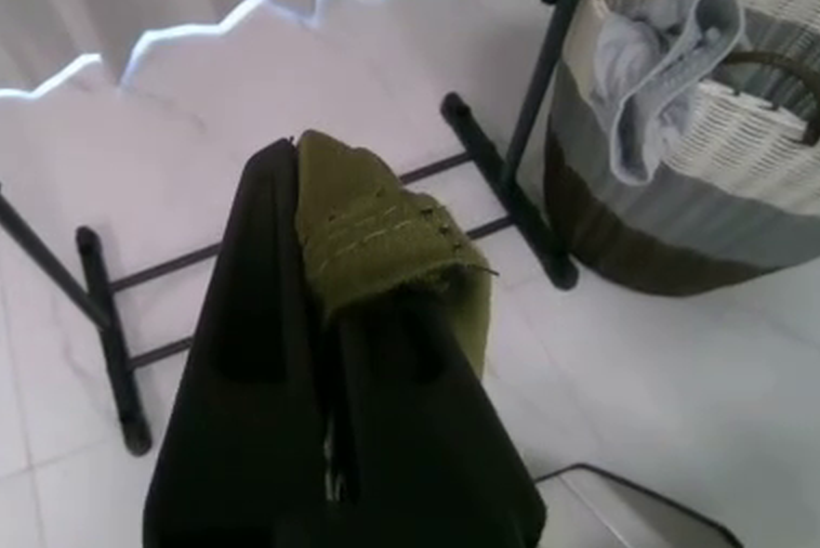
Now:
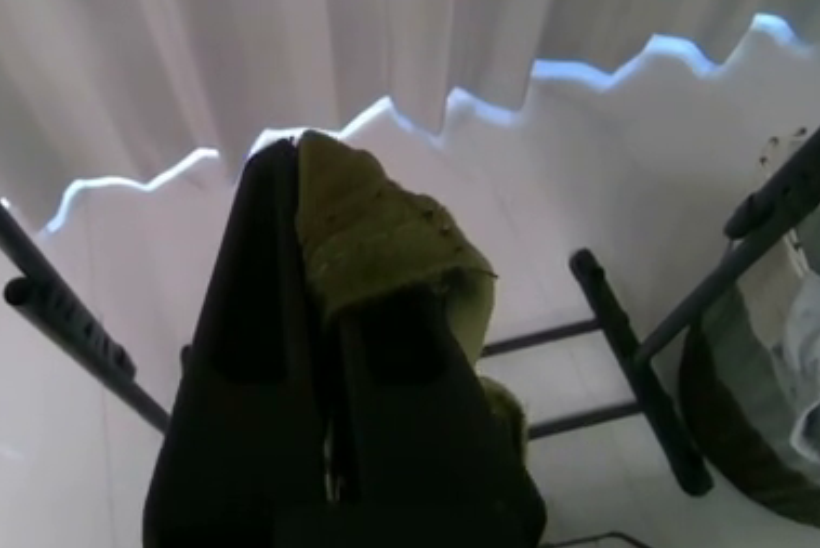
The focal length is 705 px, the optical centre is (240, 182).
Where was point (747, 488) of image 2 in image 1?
[603, 267]
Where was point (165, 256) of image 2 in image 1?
[57, 157]
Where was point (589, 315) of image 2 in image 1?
[460, 150]
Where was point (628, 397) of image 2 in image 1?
[501, 214]
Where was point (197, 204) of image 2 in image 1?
[86, 107]
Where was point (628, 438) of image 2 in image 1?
[504, 249]
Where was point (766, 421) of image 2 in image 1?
[606, 184]
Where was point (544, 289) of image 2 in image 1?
[419, 135]
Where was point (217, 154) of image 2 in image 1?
[100, 59]
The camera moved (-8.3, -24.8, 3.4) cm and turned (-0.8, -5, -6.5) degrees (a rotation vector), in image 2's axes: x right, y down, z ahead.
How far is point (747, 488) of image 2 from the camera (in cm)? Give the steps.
In image 1: (603, 267)
Lens distortion: small
Without the rotation = (603, 267) rotated by (0.8, 5, 6.5) degrees = (671, 307)
Shift in y = 307 - 488 = -181 px
Pixels from centre = 307 - 182 = 125 px
Depth = (focal length * move down - pixels from centre * move ahead) / shift = (705 * (-24.8) - 125 * 3.4) / (-181) = (-17484 - 425) / (-181) = -17909 / (-181) = 98.9 cm
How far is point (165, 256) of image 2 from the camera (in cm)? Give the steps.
In image 1: (57, 157)
Lens distortion: small
Without the rotation = (57, 157) rotated by (0.8, 5, 6.5) degrees = (126, 131)
Shift in y = 131 - 256 = -125 px
Pixels from centre = 131 - 182 = -51 px
Depth = (focal length * move down - pixels from centre * move ahead) / shift = (705 * (-24.8) - (-51) * 3.4) / (-125) = (-17484 - (-173.4)) / (-125) = -17310.6 / (-125) = 138.5 cm
